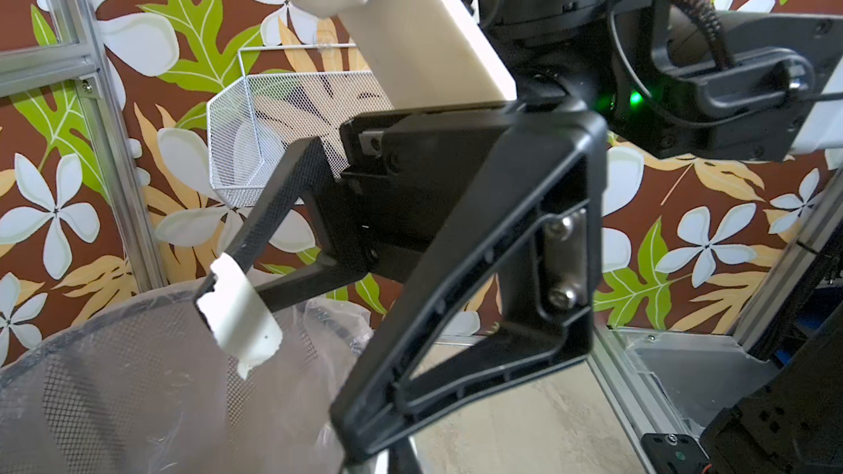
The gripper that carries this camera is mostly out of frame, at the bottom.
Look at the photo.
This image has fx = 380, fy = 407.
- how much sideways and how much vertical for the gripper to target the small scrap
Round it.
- left 5 centimeters / up 1 centimeter
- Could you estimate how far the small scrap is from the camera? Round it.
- 13 centimeters
